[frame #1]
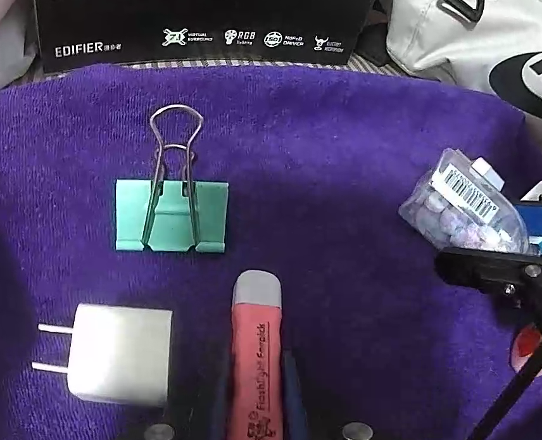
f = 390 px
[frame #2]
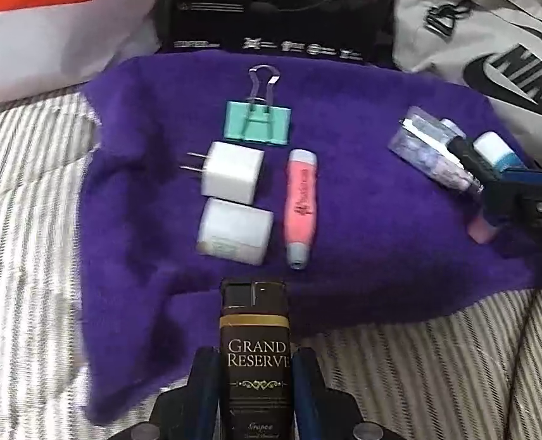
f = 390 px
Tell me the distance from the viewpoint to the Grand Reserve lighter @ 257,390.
about 9.9 centimetres
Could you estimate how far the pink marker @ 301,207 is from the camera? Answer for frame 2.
about 21.7 centimetres
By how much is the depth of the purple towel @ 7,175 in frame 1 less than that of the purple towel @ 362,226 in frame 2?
10.6 centimetres
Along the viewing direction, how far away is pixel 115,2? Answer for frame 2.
about 23.9 centimetres
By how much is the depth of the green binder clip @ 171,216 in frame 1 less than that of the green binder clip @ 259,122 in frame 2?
12.2 centimetres
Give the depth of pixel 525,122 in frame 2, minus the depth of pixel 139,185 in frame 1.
19.8 centimetres
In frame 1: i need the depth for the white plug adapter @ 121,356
about 9.3 centimetres
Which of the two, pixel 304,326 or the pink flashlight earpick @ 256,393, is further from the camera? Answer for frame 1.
pixel 304,326
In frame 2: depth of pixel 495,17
about 31.4 centimetres
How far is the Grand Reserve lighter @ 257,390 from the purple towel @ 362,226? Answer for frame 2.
about 15.3 centimetres
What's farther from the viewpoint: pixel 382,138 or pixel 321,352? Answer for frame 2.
pixel 382,138
